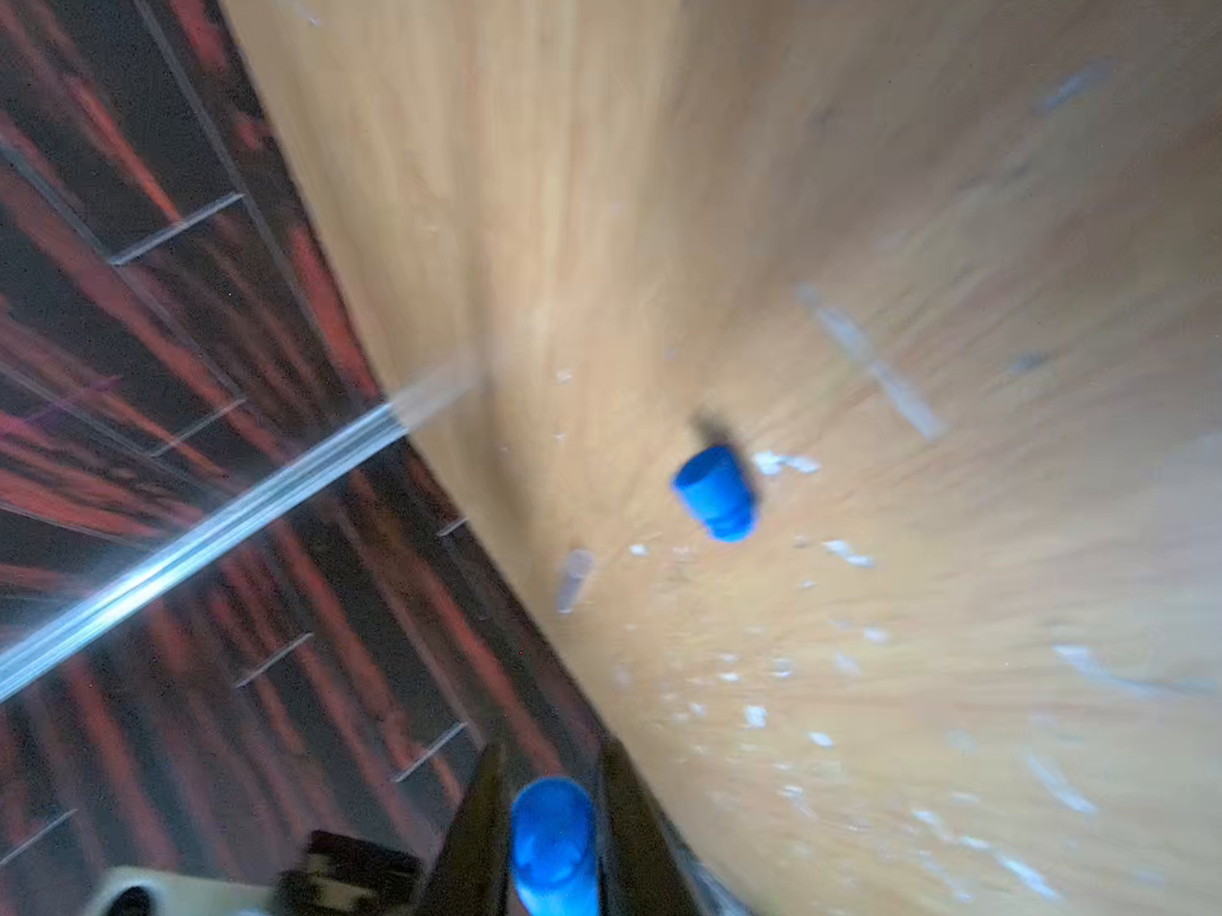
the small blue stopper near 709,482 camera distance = 13.2 cm.
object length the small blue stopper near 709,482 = 2.2 cm.
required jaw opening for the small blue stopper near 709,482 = 1.5 cm.
